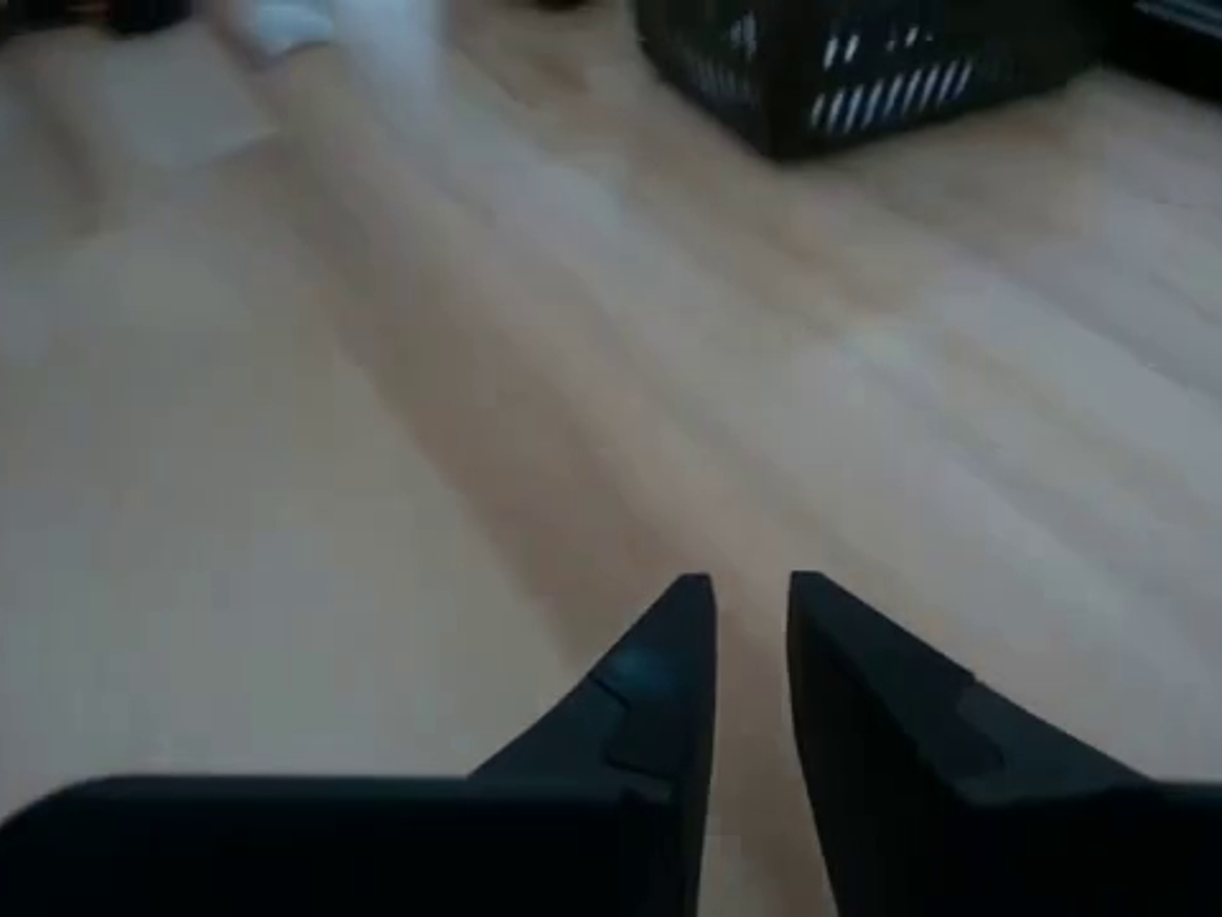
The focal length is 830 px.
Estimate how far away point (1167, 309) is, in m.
0.199
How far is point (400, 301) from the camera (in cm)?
20.3
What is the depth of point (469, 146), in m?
0.256
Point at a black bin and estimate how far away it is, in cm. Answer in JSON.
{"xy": [821, 75], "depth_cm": 22.3}
